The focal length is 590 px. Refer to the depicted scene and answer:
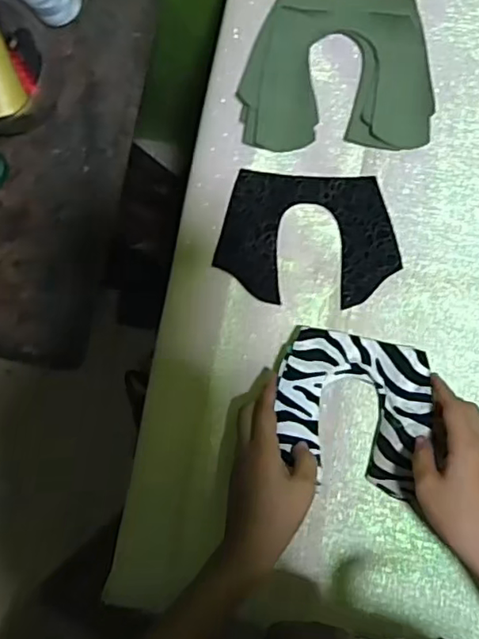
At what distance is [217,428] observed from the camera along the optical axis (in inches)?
21.16

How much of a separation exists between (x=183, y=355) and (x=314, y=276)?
13.8 centimetres

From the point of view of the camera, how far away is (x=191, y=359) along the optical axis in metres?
0.54

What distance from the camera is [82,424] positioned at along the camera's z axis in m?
1.45

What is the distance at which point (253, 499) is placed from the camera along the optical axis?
44.4 centimetres

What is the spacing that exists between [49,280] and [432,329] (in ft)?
1.21

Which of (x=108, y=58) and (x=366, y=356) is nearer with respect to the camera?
(x=366, y=356)

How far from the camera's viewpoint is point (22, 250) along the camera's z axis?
0.59m

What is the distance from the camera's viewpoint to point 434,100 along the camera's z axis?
0.49 meters

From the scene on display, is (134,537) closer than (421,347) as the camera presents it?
No

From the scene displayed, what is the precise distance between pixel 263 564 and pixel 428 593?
16.0 centimetres

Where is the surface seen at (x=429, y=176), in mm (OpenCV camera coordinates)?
(167, -125, 499)

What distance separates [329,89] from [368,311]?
19.9 centimetres

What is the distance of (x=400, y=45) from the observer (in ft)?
1.62

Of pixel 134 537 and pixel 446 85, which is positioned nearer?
pixel 446 85

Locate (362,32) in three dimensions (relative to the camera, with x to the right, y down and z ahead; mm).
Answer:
(108, -252, 503)

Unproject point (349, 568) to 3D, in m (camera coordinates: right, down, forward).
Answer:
(0.095, 0.213, 0.504)

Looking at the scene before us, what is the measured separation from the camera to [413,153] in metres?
0.50

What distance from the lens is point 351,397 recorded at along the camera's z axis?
0.52 m

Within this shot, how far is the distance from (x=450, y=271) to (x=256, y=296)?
0.17 meters

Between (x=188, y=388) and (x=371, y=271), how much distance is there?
0.20 m
